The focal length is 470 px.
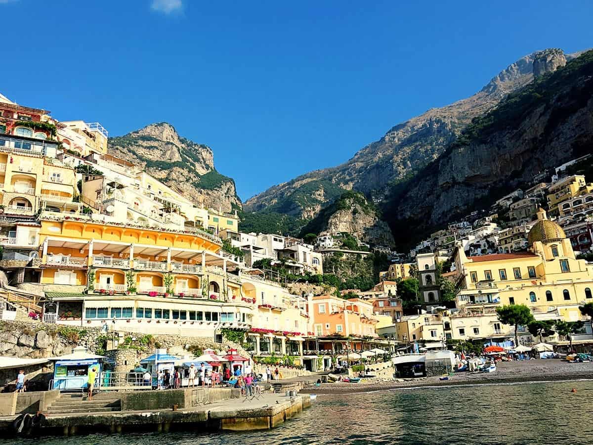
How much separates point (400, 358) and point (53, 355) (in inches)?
1279

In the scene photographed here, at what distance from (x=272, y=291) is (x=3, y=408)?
3702cm

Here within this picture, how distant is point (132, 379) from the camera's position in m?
27.5

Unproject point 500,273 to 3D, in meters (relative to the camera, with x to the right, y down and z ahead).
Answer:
(31.95, 7.92, 73.69)

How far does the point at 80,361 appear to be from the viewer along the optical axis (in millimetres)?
23828

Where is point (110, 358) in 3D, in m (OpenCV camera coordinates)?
(-11.67, 8.56, 29.64)

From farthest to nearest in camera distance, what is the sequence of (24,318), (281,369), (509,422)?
(281,369)
(24,318)
(509,422)

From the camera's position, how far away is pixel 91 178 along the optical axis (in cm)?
5597

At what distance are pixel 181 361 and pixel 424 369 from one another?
94.4ft

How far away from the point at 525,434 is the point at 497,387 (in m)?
18.4

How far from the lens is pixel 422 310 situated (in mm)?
77250

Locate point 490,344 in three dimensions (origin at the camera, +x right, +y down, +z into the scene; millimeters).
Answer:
(25431, 15995, 61625)

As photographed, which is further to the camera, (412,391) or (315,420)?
(412,391)

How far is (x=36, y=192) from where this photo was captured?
48.4 metres

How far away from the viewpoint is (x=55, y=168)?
2003 inches

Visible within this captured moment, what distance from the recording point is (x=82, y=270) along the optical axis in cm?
3997

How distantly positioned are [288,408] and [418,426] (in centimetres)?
578

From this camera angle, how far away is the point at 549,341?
59219mm

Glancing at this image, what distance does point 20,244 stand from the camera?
39250 millimetres

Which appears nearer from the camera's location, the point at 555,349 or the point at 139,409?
the point at 139,409

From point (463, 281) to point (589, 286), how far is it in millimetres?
17429

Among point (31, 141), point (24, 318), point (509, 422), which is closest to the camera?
point (509, 422)

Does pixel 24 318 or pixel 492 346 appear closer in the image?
pixel 24 318
